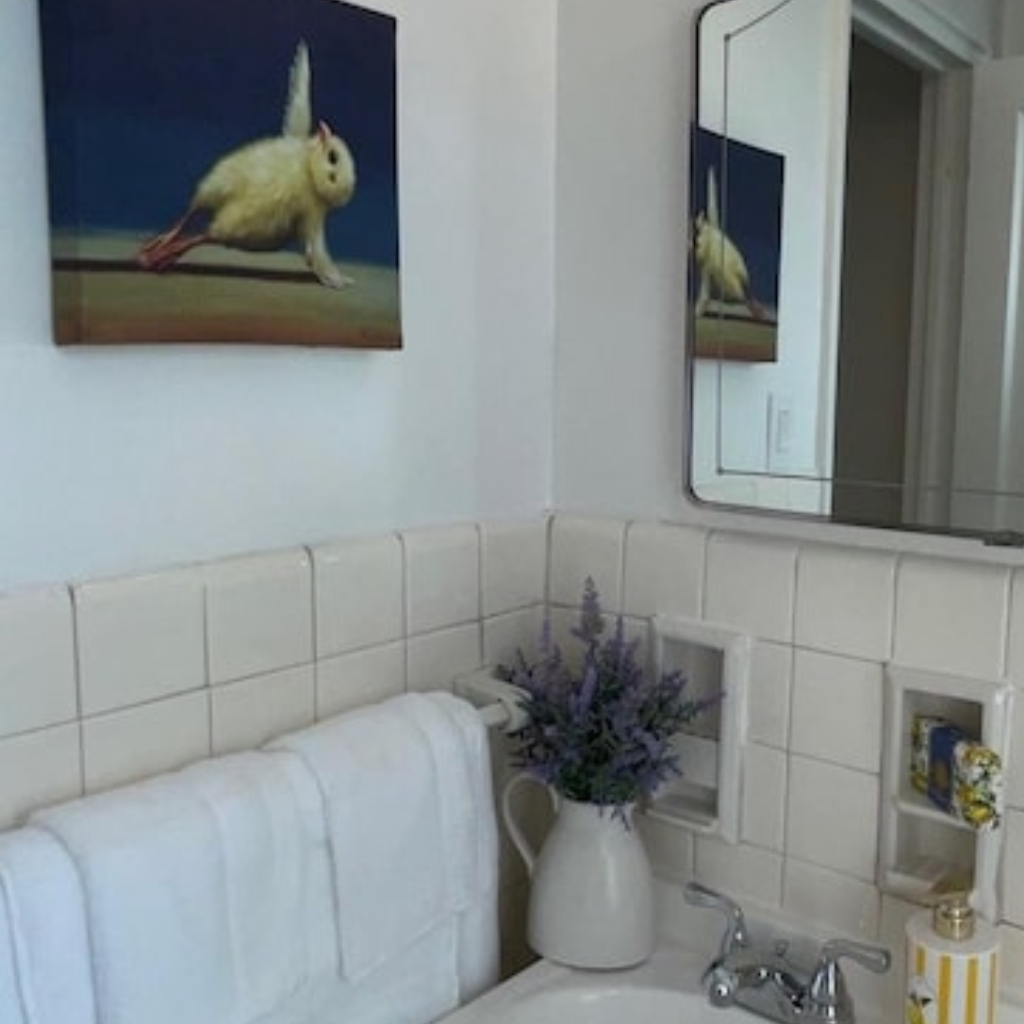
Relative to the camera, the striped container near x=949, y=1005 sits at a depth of 94.2 cm.
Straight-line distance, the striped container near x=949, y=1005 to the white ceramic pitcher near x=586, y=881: 32.3 cm.
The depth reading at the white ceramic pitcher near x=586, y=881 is 110.6 cm.
